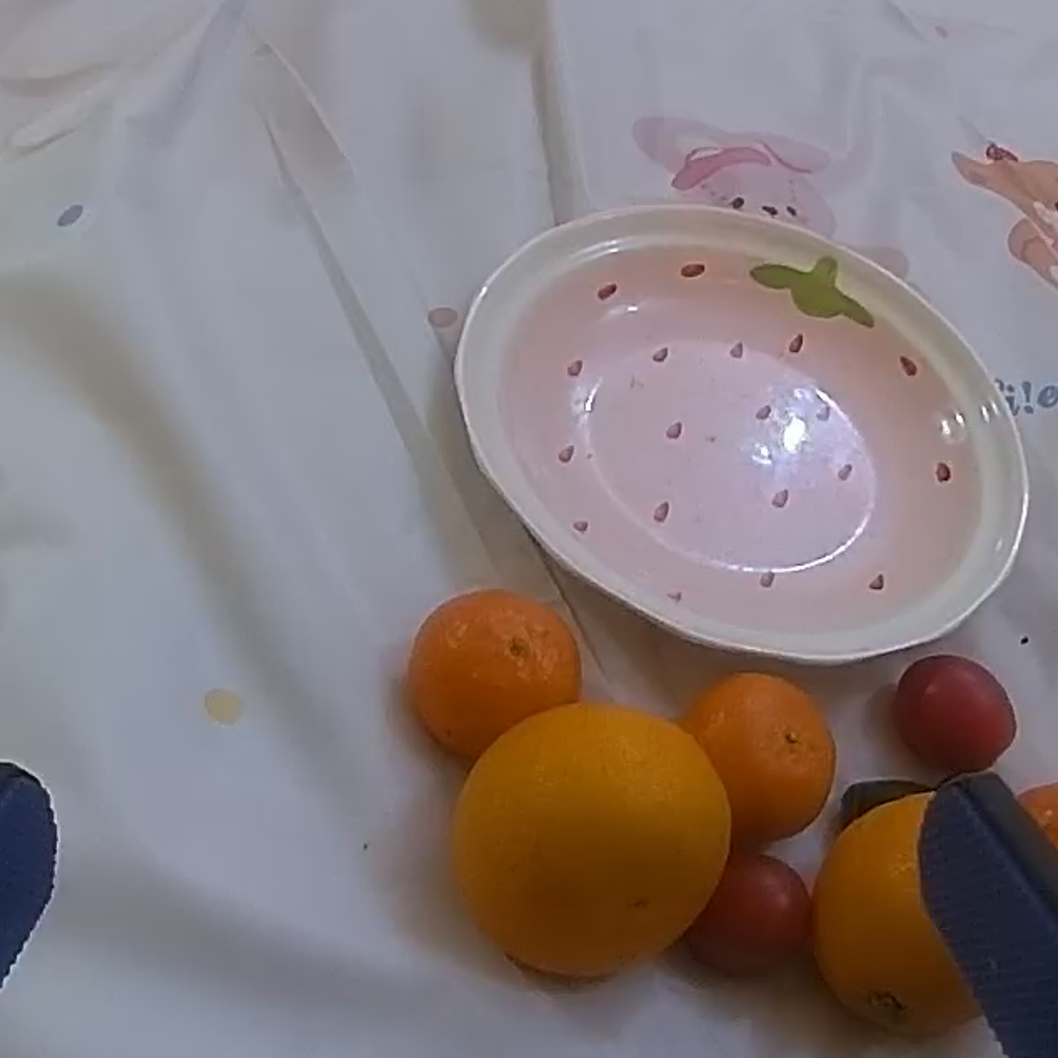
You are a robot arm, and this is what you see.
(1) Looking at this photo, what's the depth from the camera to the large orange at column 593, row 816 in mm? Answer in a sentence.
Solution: Relative to the camera, the large orange at column 593, row 816 sits at a depth of 205 mm.
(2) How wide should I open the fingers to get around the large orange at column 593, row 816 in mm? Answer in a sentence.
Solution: The real width of the large orange at column 593, row 816 is roughly 61 mm.
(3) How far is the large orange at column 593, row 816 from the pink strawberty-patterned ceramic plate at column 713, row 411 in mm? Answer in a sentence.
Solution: Measured in 3D, the distance from the large orange at column 593, row 816 to the pink strawberty-patterned ceramic plate at column 713, row 411 is 192 mm.
